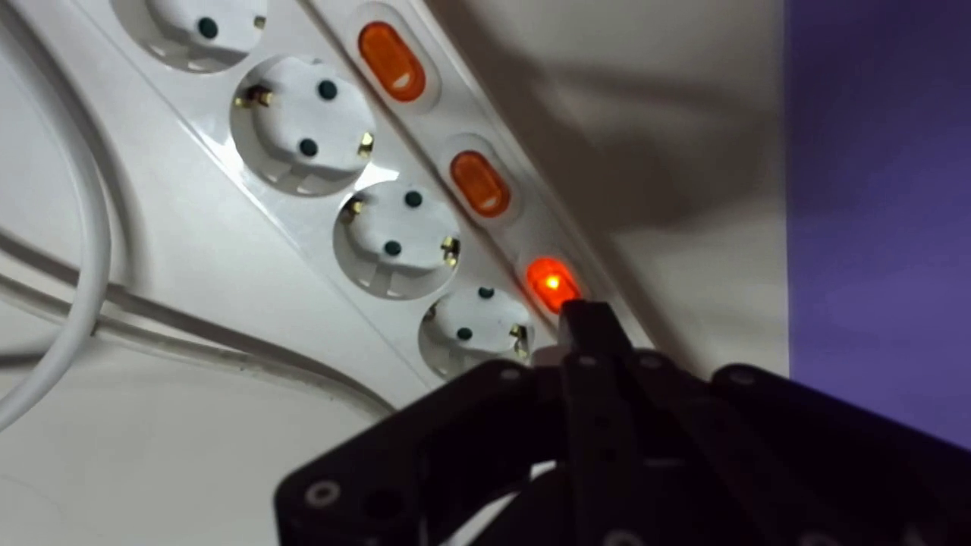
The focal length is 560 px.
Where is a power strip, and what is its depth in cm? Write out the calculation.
Position in the image: (342, 120)
Edge pixels: (280, 231), (451, 47)
Size in pixels = sqrt((451 - 280)^2 + (231 - 47)^2) = 251 px
Actual size ≈ 7.5 cm
Depth = focal length * actual size / size in pixels = 560 * 7.5 / 251 = 16.7 cm
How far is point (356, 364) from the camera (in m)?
0.233
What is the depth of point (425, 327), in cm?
19.5
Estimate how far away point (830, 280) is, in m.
0.229
